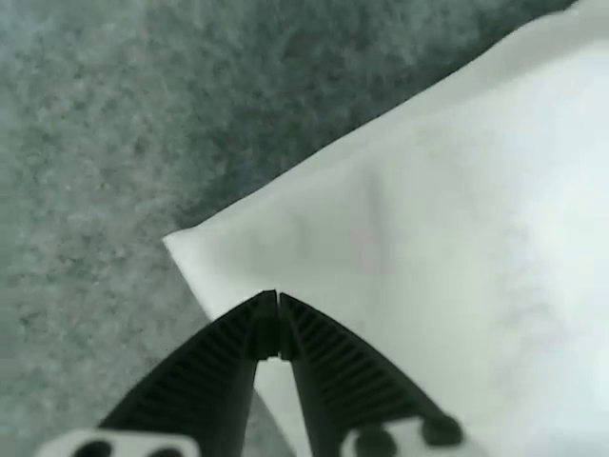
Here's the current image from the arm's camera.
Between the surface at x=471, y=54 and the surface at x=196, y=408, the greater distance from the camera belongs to the surface at x=471, y=54.
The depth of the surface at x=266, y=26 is 5.6 inches.
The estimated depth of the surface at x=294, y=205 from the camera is 5.6 inches.
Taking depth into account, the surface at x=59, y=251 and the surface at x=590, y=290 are 7.5 inches apart.
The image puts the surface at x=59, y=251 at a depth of 6.2 inches.
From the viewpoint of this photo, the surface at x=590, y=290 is 6.0 inches away.
